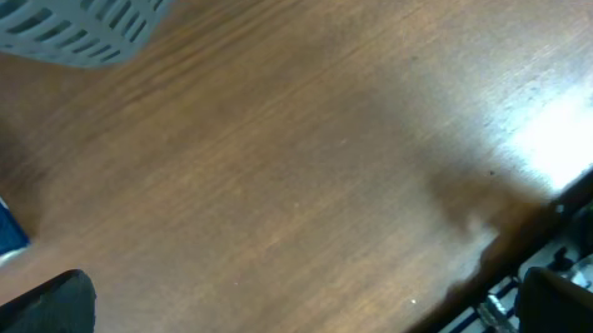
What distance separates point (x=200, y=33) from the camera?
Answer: 372 millimetres, roughly.
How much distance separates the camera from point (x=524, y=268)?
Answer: Roughly 366 millimetres.
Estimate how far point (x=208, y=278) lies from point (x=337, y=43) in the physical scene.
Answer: Approximately 247 millimetres.
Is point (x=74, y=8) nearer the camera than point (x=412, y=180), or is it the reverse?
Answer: The nearer one is point (x=74, y=8).
